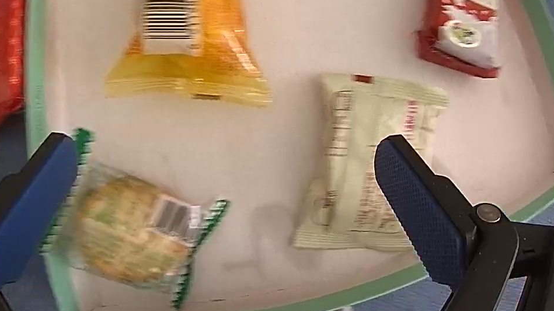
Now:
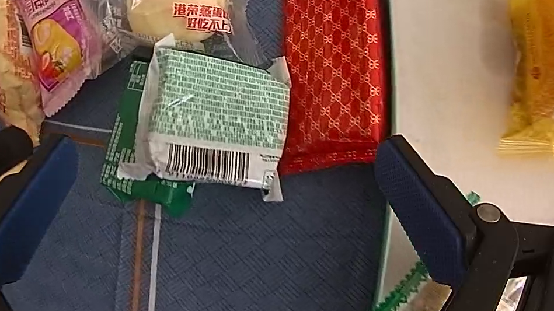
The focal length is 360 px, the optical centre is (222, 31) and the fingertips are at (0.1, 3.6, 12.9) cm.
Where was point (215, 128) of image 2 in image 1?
out of view
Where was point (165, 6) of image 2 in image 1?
out of view
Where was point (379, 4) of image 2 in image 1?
out of view
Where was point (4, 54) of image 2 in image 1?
out of view
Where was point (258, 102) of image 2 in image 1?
out of view
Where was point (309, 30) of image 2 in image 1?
[0, 26]
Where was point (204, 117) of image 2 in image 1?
out of view
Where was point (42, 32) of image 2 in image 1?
out of view
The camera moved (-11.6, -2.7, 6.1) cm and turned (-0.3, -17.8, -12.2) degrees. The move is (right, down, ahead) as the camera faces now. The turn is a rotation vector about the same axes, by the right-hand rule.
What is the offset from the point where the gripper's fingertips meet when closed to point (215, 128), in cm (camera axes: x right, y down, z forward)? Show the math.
In image 1: out of view, so can't triangulate
Estimated depth: about 13.5 cm
Right of the camera: about -0.3 cm
Down from the camera: about 3.8 cm
Offset = (right, down, depth) - fingertips = (-0.3, 3.8, 13.5) - (0.1, 3.6, 12.9) = (-0.4, 0.2, 0.6) cm
Would the fingertips close on that exact spot? maybe
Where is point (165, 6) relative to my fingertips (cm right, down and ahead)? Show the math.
In image 1: out of view, so can't triangulate
Estimated depth: about 16.6 cm
Right of the camera = (x - centre x) * depth / focal length = (165 - 222) * 16.6 / 360 = -2.6 cm
Down from the camera = (y - centre y) * depth / focal length = (6 - 31) * 16.6 / 360 = -1.2 cm
Offset = (right, down, depth) - fingertips = (-2.6, -1.2, 16.6) - (0.1, 3.6, 12.9) = (-2.7, -4.8, 3.7) cm
Would the fingertips close on that exact spot? no
